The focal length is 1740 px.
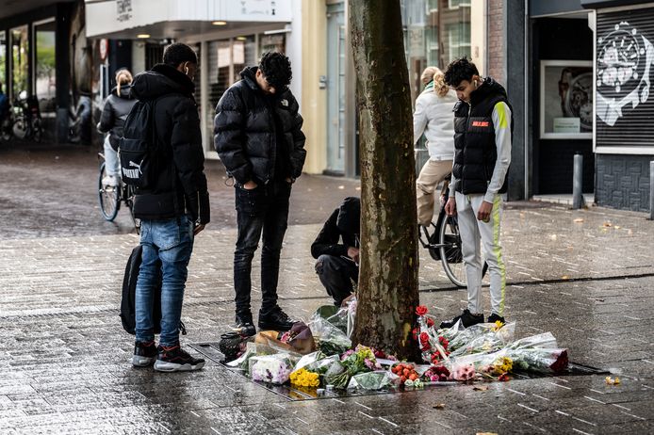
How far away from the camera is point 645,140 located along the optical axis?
23759mm

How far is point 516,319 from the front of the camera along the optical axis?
12.8m

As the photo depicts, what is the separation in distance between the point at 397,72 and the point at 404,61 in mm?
111

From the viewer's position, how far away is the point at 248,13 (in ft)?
121

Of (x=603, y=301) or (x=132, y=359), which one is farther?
(x=603, y=301)

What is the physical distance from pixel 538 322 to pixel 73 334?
3.35 m

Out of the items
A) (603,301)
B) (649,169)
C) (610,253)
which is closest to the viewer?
(603,301)

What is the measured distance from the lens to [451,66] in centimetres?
1206

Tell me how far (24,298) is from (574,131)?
15014 millimetres

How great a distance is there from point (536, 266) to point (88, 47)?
40230 mm

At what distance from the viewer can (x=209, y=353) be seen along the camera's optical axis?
11.2 meters

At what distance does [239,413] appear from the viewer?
8927 mm

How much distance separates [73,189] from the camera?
102 ft

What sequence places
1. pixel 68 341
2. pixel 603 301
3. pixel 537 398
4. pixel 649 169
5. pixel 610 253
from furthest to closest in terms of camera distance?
1. pixel 649 169
2. pixel 610 253
3. pixel 603 301
4. pixel 68 341
5. pixel 537 398

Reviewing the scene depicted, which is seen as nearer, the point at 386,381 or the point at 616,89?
the point at 386,381

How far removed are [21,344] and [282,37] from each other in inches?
1050

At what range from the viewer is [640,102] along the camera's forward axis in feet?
78.6

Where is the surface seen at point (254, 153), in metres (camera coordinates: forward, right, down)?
(11.94, -0.49, -0.44)

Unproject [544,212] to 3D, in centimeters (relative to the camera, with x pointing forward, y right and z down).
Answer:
(2446, 306, -7)

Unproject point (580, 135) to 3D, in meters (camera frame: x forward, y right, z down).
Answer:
(27.86, 4.05, -1.32)

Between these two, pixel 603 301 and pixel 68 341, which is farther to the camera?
pixel 603 301

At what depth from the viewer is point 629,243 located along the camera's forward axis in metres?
19.2

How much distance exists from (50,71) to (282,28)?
88.1 feet
